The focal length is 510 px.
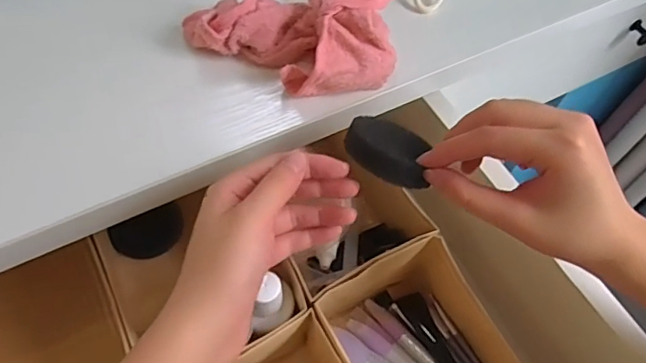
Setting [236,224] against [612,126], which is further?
[612,126]

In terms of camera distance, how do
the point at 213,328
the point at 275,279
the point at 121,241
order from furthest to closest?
the point at 121,241 → the point at 275,279 → the point at 213,328

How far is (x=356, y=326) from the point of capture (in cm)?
41.4

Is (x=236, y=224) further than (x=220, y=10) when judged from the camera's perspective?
No

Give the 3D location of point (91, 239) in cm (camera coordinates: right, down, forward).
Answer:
(-16.4, 4.1, 37.0)

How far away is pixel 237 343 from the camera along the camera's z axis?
25.0 cm

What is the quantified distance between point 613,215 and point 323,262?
0.22 m

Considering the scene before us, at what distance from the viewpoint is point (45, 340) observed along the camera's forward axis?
0.41 metres

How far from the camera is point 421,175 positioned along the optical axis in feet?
0.96

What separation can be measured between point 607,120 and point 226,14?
678mm

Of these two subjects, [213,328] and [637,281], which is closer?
[213,328]

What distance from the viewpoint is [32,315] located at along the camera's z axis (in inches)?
16.11

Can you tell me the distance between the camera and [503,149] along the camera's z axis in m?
0.26

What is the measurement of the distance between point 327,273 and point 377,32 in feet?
0.66

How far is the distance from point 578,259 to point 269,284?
0.19 meters

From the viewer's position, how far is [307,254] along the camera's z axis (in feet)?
1.41

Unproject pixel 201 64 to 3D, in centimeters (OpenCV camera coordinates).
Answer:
(-8.5, -8.3, 36.0)

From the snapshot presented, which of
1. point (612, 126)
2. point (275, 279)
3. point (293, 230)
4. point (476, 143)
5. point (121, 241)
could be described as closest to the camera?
point (476, 143)

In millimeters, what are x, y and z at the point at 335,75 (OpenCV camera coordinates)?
(8, -70, 334)

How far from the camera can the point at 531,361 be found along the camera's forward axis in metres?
0.43

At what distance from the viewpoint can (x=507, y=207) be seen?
27.3 cm

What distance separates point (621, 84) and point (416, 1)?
0.51m

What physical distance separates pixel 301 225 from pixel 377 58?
0.398ft
